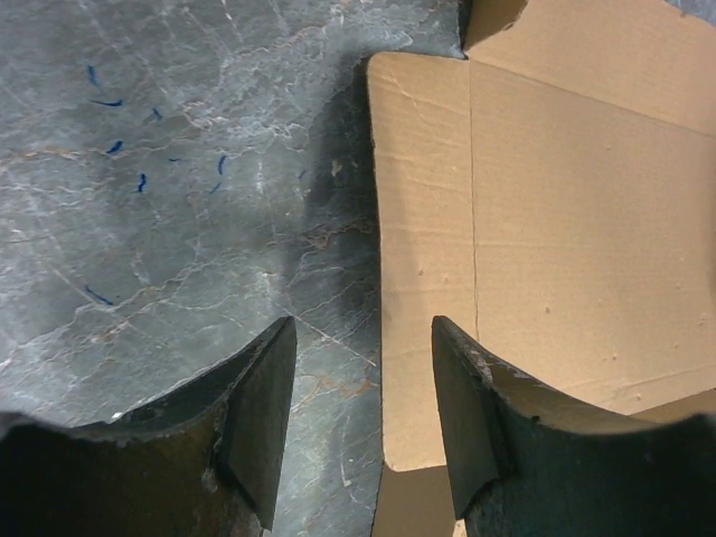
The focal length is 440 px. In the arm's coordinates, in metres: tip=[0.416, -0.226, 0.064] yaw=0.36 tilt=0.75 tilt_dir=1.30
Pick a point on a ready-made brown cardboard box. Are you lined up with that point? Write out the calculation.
Ready-made brown cardboard box: pixel (545, 162)
Spot straight below the gripper: (304, 283)
Offset right in the image ≈ 0.122 m
Offset up in the image ≈ 0.048 m
Image right, in the arm's axes = (cos(yaw), sin(yaw)) = (cos(0.36), sin(0.36)) = (0.936, 0.352)
Image up, in the arm's axes = (-sin(yaw), cos(yaw)) = (-0.352, 0.936)
Move = offset right · image right + offset up · image up = 0.122 · (0.936, 0.352) + 0.048 · (-0.352, 0.936) = (0.097, 0.088) m
New position = tip + move = (0.416, -0.226) + (0.097, 0.088) = (0.513, -0.138) m
Length of the move = √(0.097² + 0.088²) = 0.131 m
Lined up (within 0.02 m)? 0.131 ≥ 0.02, so no
